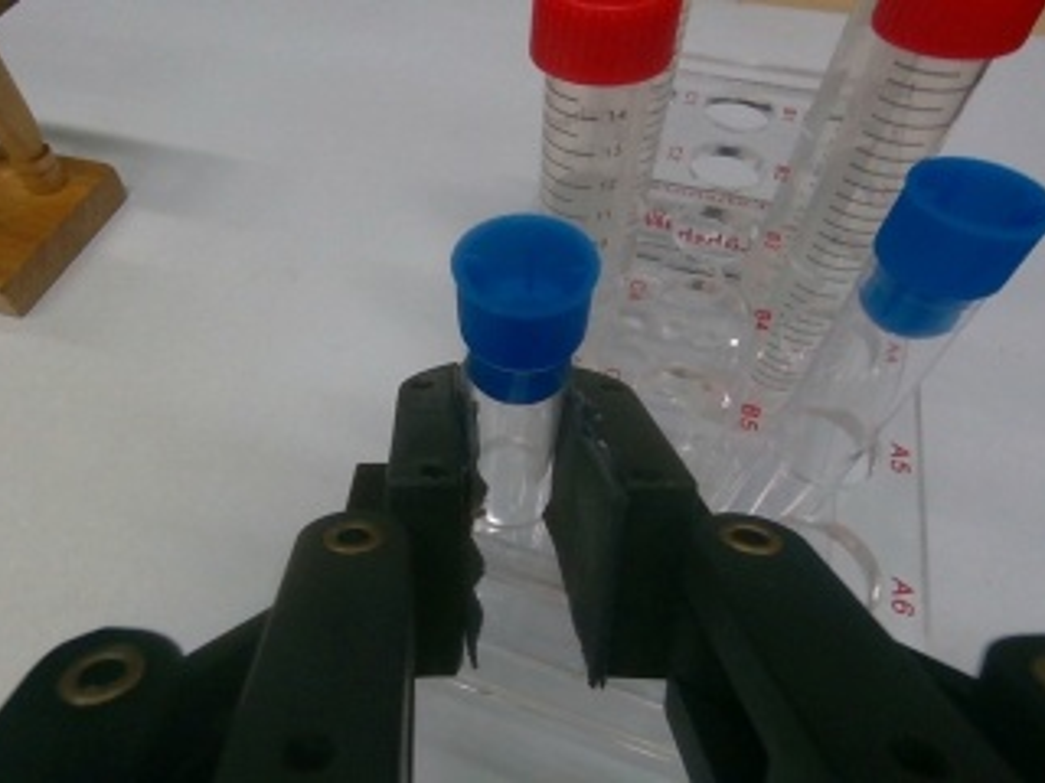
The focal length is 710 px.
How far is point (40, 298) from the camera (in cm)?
24.4
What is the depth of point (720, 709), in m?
0.068
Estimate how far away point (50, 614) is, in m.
0.176
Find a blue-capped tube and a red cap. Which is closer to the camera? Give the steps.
Blue-capped tube: pixel (524, 259), depth ≈ 7.3 cm
Red cap: pixel (602, 40), depth ≈ 9.6 cm
Comparison: 7.3 < 9.6
Closer to the camera: blue-capped tube
